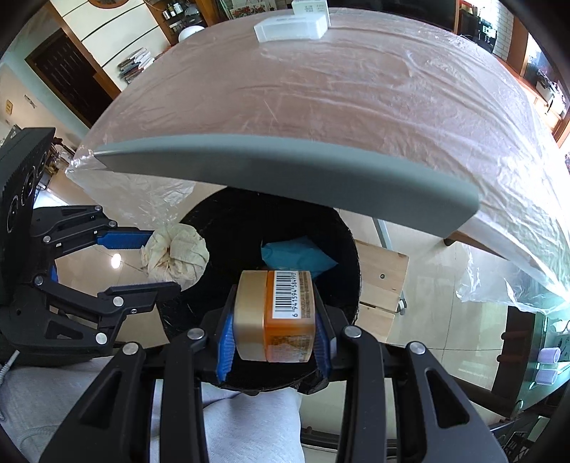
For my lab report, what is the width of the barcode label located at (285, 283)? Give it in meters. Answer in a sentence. The true width of the barcode label located at (285, 283) is 0.013m.
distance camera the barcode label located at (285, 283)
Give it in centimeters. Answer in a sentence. Seen from the camera, the barcode label located at (285, 283) lies at a depth of 11.0cm.
